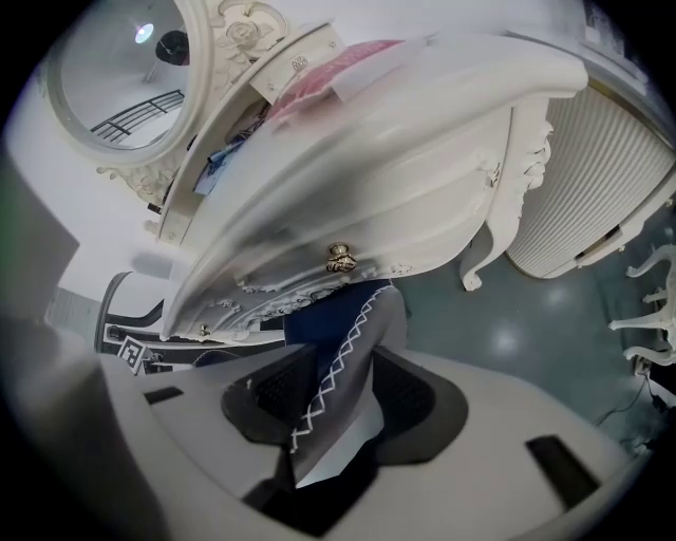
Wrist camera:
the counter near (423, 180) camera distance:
9 cm
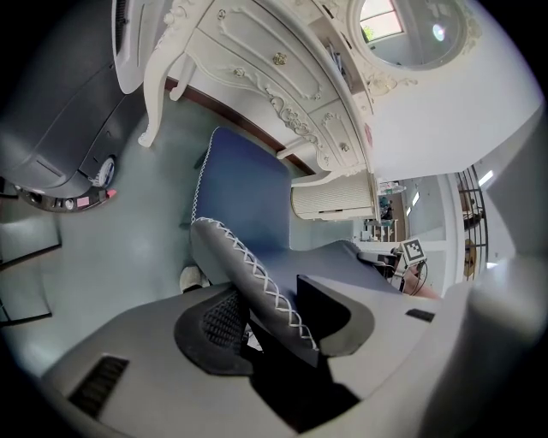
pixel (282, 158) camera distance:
120 cm
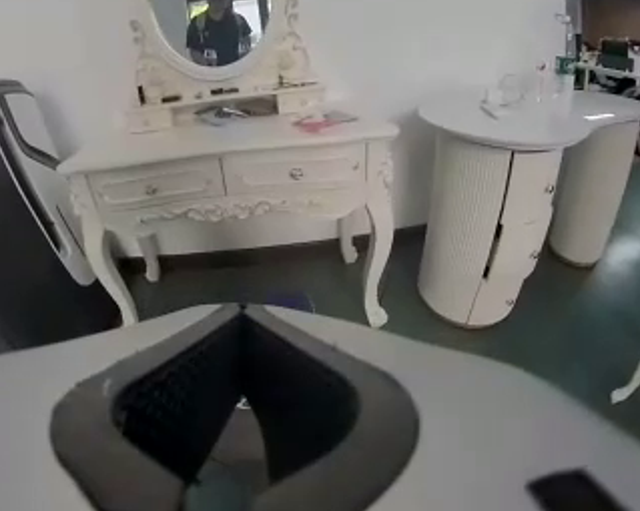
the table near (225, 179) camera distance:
78 cm
